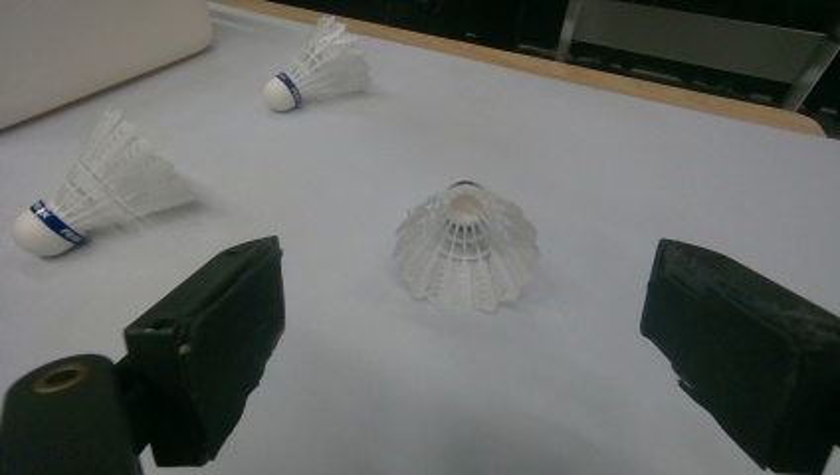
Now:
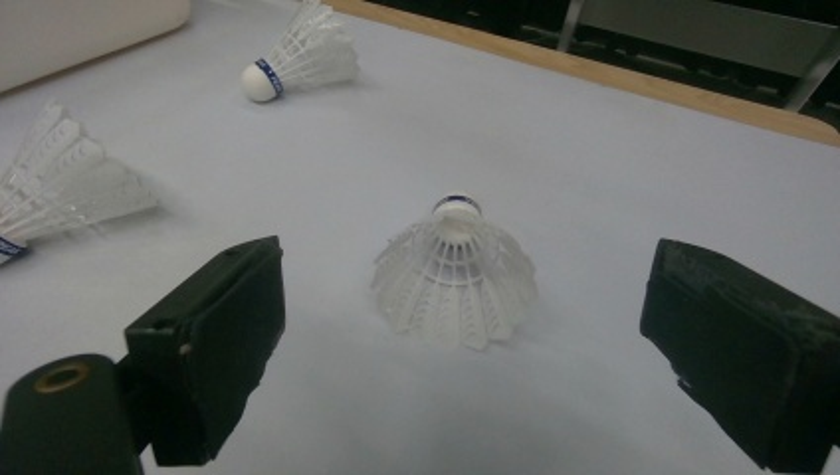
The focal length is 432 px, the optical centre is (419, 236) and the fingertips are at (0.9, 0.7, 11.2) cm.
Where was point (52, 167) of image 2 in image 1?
[111, 163]
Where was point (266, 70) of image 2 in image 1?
[286, 82]
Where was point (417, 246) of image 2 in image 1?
[431, 225]
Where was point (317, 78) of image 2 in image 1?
[332, 89]
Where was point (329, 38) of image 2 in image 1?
[343, 52]
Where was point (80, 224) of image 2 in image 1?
[130, 216]
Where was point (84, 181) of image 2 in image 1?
[136, 176]
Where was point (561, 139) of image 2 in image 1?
[559, 136]
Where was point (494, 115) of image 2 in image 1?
[495, 117]
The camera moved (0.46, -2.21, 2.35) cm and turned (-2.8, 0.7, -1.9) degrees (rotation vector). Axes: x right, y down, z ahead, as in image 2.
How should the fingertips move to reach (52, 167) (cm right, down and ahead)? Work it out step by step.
Same point in image 1: (111, 163)
Lens distortion: small
With the camera's turn undone = (111, 163) rotated by (2.8, -0.7, 1.9) degrees = (103, 130)
Parallax in x = 103 - 52 = 51 px
Pixels from centre = 103 - 419 = -316 px
Depth = (focal length × move right - pixels from centre × move ahead) / parallax = (432 × 0.46 - (-316) × 2.35) / 51 = (198.72 - (-742.6)) / 51 = 941.32 / 51 = 18.5 cm
Right of the camera ≈ -15.9 cm
Down from the camera ≈ -3.0 cm
From the fingertips = (right, down, depth) - fingertips = (-15.9, -3.0, 18.5) - (0.9, 0.7, 11.2) = (-16.8, -3.7, 7.3) cm
Would closing now pinch that exact spot? no
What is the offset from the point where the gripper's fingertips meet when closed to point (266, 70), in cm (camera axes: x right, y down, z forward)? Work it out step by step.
Same point in image 1: (286, 82)
Lens distortion: small
With the camera's turn undone = (286, 82) rotated by (2.8, -0.7, 1.9) degrees = (283, 53)
Parallax in x = 283 - 266 = 17 px
Pixels from centre = 283 - 419 = -136 px
Depth = (focal length × move right - pixels from centre × move ahead) / parallax = (432 × 0.46 - (-136) × 2.35) / 17 = (198.72 - (-319.6)) / 17 = 518.32 / 17 = 30.5 cm
Right of the camera ≈ -10.9 cm
Down from the camera ≈ -11.9 cm
From the fingertips = (right, down, depth) - fingertips = (-10.9, -11.9, 30.5) - (0.9, 0.7, 11.2) = (-11.8, -12.6, 19.3) cm
Would closing now pinch that exact spot? no
